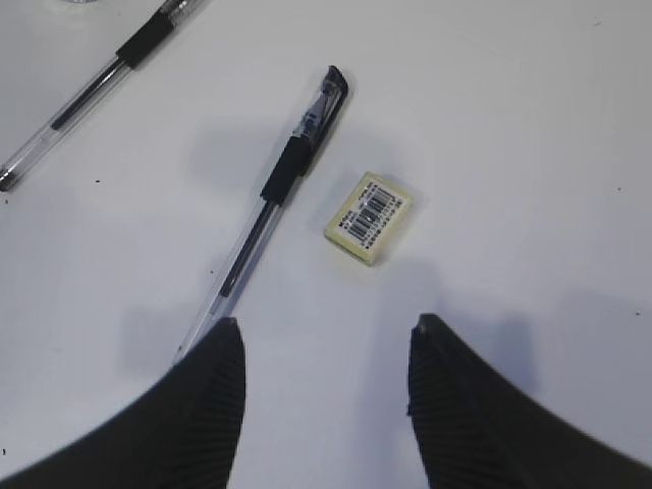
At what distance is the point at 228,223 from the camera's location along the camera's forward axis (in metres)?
0.215

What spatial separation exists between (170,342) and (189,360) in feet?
0.384

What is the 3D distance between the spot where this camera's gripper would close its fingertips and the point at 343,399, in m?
0.077

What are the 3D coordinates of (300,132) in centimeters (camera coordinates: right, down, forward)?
(-1.2, -4.0, 21.4)

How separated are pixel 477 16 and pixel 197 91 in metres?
0.135

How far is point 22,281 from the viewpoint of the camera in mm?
221

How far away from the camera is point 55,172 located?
236mm

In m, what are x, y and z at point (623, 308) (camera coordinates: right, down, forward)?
(0.108, 0.030, 0.183)

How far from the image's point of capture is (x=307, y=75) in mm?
233

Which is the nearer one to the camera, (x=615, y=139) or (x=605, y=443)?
(x=605, y=443)

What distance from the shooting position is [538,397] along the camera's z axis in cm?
17.8

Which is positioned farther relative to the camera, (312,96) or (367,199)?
(312,96)

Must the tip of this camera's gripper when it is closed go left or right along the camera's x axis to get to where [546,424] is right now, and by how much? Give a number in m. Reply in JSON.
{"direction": "right", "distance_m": 0.033}

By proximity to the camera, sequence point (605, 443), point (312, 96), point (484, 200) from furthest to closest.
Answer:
point (312, 96) → point (484, 200) → point (605, 443)

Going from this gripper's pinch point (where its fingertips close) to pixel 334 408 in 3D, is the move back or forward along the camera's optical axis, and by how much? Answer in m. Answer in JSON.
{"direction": "forward", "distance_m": 0.065}

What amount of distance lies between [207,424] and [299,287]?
0.379 ft

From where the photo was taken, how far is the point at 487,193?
0.203 metres

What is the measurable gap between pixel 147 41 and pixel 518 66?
0.568ft

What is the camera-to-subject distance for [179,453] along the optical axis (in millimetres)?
71

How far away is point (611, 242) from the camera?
0.190 m

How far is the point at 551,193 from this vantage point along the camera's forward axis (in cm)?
20.0

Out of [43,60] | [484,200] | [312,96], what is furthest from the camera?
[43,60]

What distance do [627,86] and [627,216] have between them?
5.8 centimetres

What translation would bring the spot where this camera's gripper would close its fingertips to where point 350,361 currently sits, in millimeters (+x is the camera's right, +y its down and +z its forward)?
(10, 26, 69)

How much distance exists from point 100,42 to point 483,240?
0.212 m

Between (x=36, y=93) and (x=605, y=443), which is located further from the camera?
(x=36, y=93)

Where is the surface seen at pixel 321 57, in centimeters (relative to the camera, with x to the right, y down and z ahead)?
(-0.3, -7.9, 23.5)
